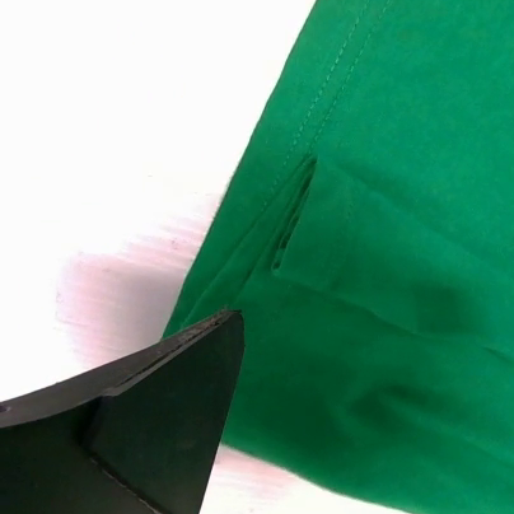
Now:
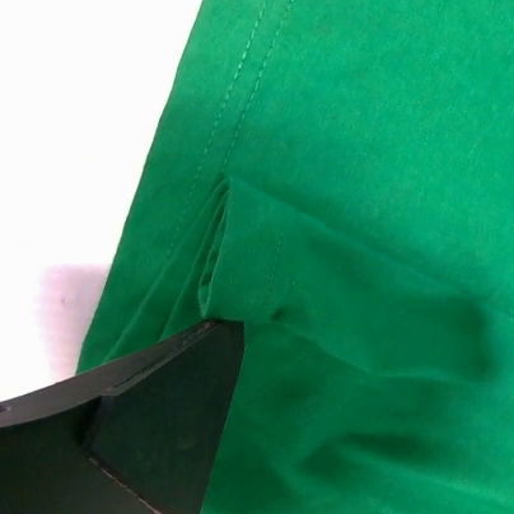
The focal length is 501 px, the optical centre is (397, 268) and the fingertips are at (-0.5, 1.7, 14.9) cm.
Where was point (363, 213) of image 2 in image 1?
[423, 193]
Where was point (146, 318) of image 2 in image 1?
[237, 264]
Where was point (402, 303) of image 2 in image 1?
[449, 275]
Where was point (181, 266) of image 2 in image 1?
[271, 222]
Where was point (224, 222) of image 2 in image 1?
[309, 189]
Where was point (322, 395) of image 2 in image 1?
[374, 347]
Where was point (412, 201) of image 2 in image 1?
[466, 186]
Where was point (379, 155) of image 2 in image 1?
[442, 145]
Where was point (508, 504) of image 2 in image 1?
out of view
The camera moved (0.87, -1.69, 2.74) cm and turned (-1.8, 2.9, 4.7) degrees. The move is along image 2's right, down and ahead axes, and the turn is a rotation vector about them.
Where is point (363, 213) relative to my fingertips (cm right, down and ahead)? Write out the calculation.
In image 1: (423, 193)
Lens distortion: small
Corrected for the turn = (423, 193) rotated by (1.8, -2.9, -4.7) degrees = (391, 176)
Disparity in y = 176 - 213 = -37 px
Pixels from centre = 176 - 268 = -92 px
Depth = (focal length * move down - pixels from centre * move ahead) / disparity = (501 * (-1.69) - (-92) * 2.74) / (-37) = (-846.69 - (-252.08)) / (-37) = -594.61 / (-37) = 16.1 cm
Right of the camera = (x - centre x) * depth / focal length = (363 - 397) * 16.1 / 501 = -1.1 cm
Down from the camera = (y - centre y) * depth / focal length = (213 - 268) * 16.1 / 501 = -1.8 cm
From the fingertips = (right, down, depth) - fingertips = (-1.1, -1.8, 16.1) - (-0.5, 1.7, 14.9) = (-0.6, -3.5, 1.2) cm
Between the fingers? no
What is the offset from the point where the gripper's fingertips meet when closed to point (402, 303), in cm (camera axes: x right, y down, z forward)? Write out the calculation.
In image 1: (449, 275)
Lens distortion: small
Corrected for the turn = (449, 275) rotated by (1.8, -2.9, -4.7) degrees = (423, 256)
Disparity in y = 256 - 303 = -47 px
Pixels from centre = 256 - 268 = -12 px
Depth = (focal length * move down - pixels from centre * move ahead) / disparity = (501 * (-1.69) - (-12) * 2.74) / (-47) = (-846.69 - (-32.88)) / (-47) = -813.81 / (-47) = 17.3 cm
Right of the camera = (x - centre x) * depth / focal length = (402 - 397) * 17.3 / 501 = 0.2 cm
Down from the camera = (y - centre y) * depth / focal length = (303 - 268) * 17.3 / 501 = 1.2 cm
From the fingertips = (right, down, depth) - fingertips = (0.2, 1.2, 17.3) - (-0.5, 1.7, 14.9) = (0.7, -0.5, 2.4) cm
Between the fingers? no
